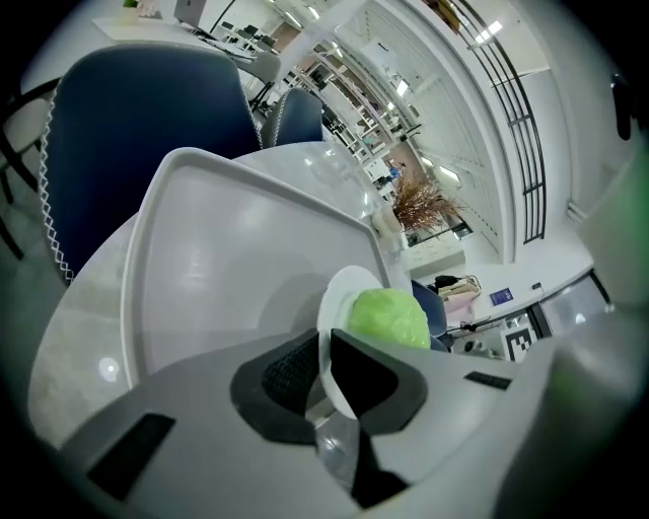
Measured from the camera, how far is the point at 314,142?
0.42m

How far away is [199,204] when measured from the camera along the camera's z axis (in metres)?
0.11

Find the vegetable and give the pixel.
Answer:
(387, 317)

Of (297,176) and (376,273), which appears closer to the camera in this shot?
(297,176)

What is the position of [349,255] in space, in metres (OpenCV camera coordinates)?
(0.046, 0.003, 0.267)

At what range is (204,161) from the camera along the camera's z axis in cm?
11.4

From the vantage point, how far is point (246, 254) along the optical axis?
13.4 cm

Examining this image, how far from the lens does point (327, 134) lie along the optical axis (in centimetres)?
211.9

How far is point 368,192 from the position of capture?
0.65 m

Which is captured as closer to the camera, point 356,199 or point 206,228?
point 206,228

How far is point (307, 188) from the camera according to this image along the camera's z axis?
0.915 ft

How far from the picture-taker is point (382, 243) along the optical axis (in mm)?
493

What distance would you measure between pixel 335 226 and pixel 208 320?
0.22 meters

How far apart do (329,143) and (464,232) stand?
5.26m

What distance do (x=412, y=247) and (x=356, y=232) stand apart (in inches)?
176.13

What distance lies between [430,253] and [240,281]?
4.31 meters

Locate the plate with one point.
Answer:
(335, 304)

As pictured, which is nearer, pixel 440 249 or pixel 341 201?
pixel 341 201

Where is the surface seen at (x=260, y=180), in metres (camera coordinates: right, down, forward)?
(-0.073, -0.085, 0.160)
